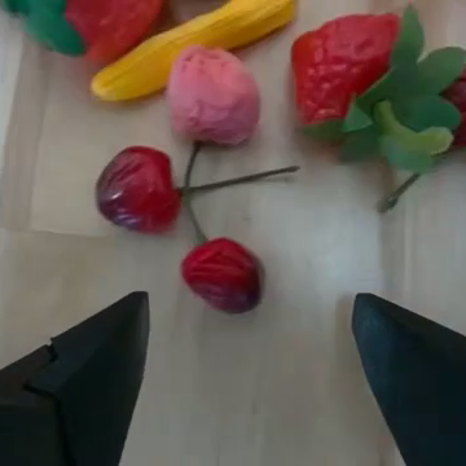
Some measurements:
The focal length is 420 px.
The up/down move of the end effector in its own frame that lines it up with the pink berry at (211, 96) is 5.3 cm up.
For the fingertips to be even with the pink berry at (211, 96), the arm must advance 1.9 cm.
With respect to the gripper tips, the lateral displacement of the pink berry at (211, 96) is 1.1 cm to the left.
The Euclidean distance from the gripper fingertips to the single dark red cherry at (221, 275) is 1.3 cm.
